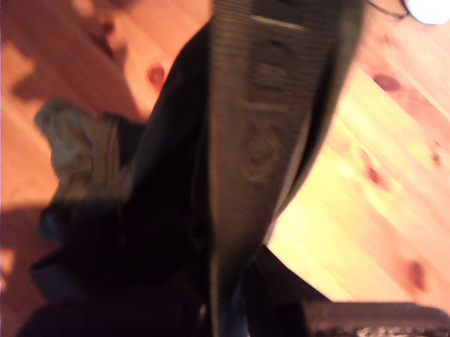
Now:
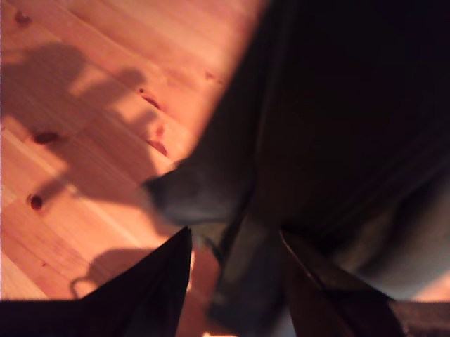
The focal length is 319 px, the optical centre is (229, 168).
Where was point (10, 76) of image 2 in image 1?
out of view
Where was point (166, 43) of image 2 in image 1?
out of view
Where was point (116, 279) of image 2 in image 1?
on the gripper
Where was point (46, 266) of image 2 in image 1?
out of view
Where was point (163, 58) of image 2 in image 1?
out of view
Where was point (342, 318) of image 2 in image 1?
on the gripper
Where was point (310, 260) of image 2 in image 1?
on the gripper
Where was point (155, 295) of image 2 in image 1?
on the gripper
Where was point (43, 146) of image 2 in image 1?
out of view
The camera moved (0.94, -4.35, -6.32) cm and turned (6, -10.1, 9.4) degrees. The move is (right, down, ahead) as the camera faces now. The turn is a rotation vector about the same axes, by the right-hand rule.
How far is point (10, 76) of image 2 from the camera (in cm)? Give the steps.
Same point in image 1: out of view, so can't triangulate
Depth by eye ≈ 43.3 cm
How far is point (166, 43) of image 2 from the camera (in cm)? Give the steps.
Same point in image 1: out of view, so can't triangulate
Depth by eye ≈ 48.7 cm
